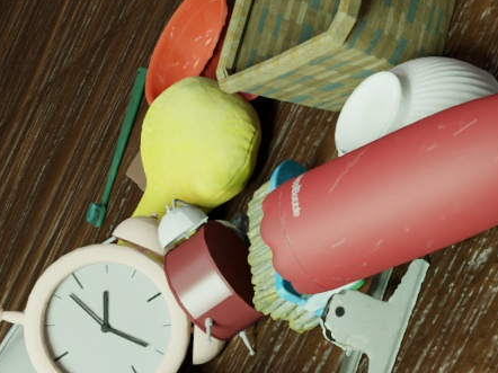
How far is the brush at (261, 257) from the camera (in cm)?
73.0
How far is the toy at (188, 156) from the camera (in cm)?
89.1
